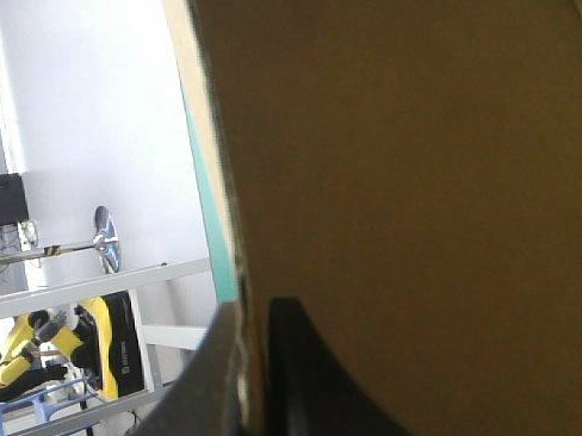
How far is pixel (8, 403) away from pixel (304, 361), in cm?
481.8 centimetres
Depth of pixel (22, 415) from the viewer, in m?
4.308 metres
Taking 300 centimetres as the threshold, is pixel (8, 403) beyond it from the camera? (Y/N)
Y
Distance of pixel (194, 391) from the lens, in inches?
3.3 inches
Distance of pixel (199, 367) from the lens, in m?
0.090 metres
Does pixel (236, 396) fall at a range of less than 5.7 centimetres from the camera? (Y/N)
N
